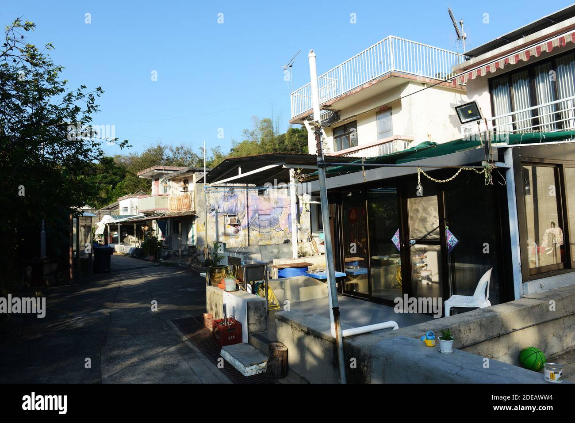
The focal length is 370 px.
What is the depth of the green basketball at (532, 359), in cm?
425.4
